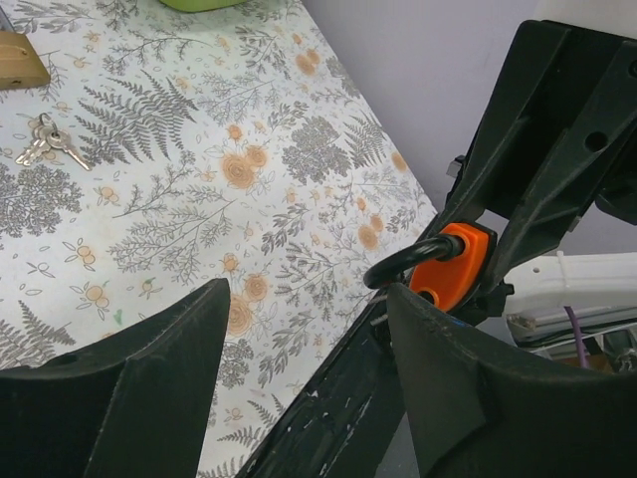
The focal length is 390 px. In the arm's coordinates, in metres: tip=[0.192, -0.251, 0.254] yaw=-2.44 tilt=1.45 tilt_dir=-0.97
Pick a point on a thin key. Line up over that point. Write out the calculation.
Thin key: pixel (58, 139)
Going straight down, the gripper lands at: (117, 382)
Gap right in the picture ≈ -0.100 m
Gap up in the picture ≈ 0.188 m
Picture right, in the arm's axes = (cos(yaw), sin(yaw)) = (cos(-2.44), sin(-2.44)) = (-0.764, -0.645)
Picture up, in the arm's axes = (-sin(yaw), cos(yaw)) = (0.645, -0.764)
Move = gap right * picture right + gap up * picture up = -0.100 * (-0.764, -0.645) + 0.188 * (0.645, -0.764) = (0.198, -0.079) m
New position = tip + move = (0.192, -0.251) + (0.198, -0.079) = (0.390, -0.330) m
Length of the move = sqrt(0.198^2 + (-0.079)^2) = 0.213 m
Already lined up (within 0.02 m)? 0.213 >= 0.02, so no
